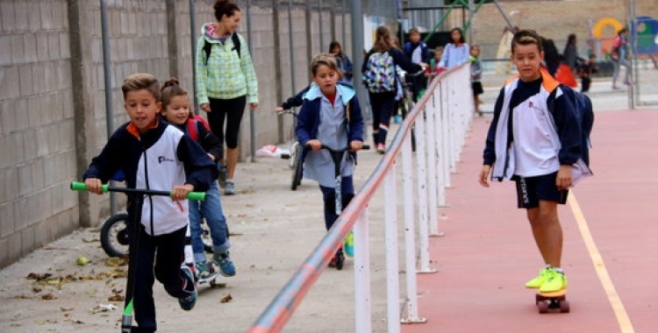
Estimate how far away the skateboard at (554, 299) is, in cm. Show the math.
Endpoints: (535, 302), (569, 302)
Real size ≈ 19.5 cm
Apparent size = 569 - 535 = 34 px
Focal length ≈ 1600 px
Distance from the camera = focal length · real size / apparent size = 1600 · 19.5 / 34 = 917.6 cm
